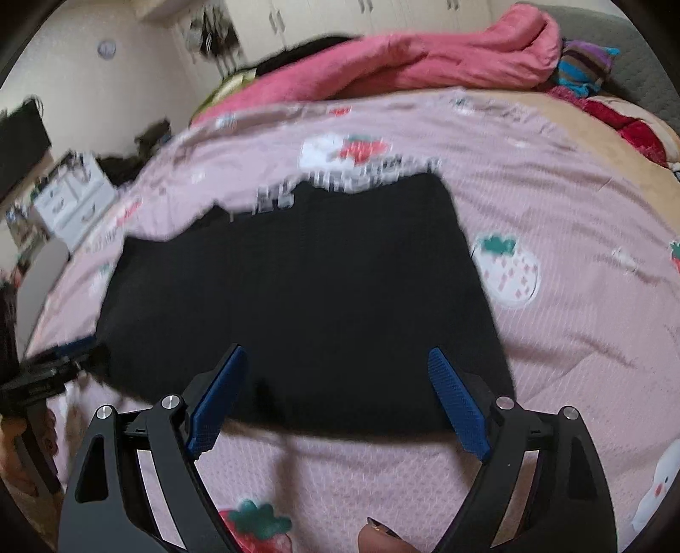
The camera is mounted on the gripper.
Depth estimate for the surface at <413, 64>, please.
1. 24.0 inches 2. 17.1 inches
1.
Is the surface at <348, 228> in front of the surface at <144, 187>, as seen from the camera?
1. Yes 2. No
1.
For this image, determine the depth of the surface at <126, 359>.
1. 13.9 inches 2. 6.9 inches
2.
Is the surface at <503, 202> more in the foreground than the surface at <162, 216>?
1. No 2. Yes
2.
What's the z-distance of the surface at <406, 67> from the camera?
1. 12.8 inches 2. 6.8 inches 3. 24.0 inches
3.
